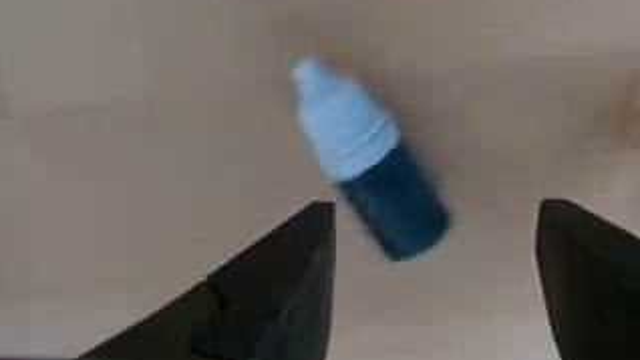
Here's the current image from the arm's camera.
Input: Measured from the camera, is the point at <510, 226> farther than the point at <341, 129>?
(A) No
(B) Yes
Output: B
Input: Measured from the camera, is the point at <516, 254> farther than the point at <117, 67>?
(A) No
(B) Yes
Output: B
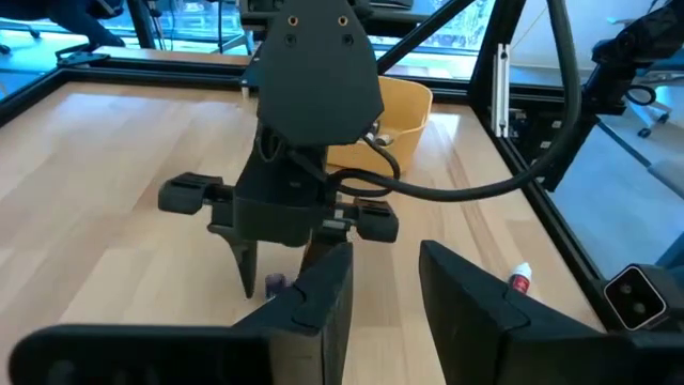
Input: Measured from the camera, is the point at <442, 276> farther than the point at <70, 79>?
(A) Yes
(B) No
Output: B
Input: Measured from the camera, is the point at <656, 150> farther than the point at <133, 293>?
(A) Yes
(B) No
Output: A
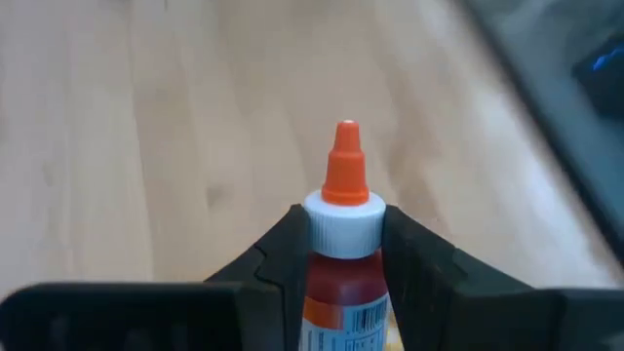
Input: Measured from the camera, is the point at <526, 19> farther than the point at <425, 218>?
(A) No
(B) Yes
Output: B
Input: Measured from the camera, is the point at <498, 74> farther than the point at <417, 310>?
(A) No
(B) Yes
Output: B
